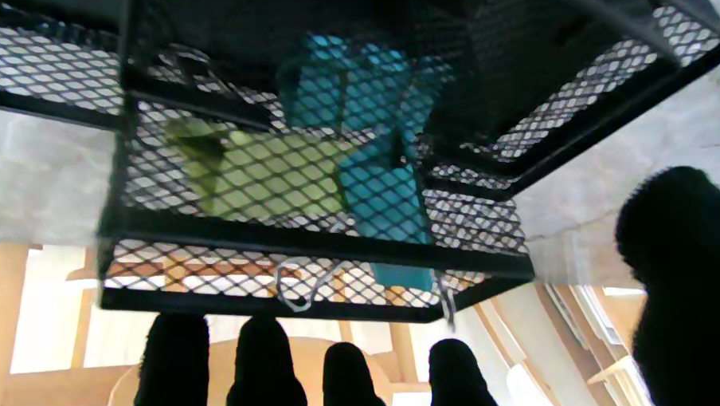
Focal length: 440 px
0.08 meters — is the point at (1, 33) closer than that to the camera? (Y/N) N
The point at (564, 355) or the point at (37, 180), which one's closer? point at (37, 180)
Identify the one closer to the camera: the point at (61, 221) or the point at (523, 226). point at (61, 221)
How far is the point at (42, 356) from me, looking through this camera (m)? 0.256
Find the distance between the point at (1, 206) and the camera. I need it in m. 0.246
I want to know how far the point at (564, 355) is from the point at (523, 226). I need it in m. 0.179
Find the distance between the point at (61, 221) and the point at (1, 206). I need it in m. 0.029
